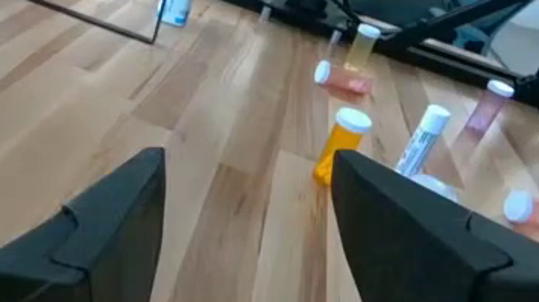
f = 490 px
1. To place the white cap located at (353, 119) at the pinkish bottle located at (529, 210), which direction across the image would it travel, left or right?
right
2. Toward the white cap located at (353, 119), does the pinkish bottle need to move up or down in the image?
up
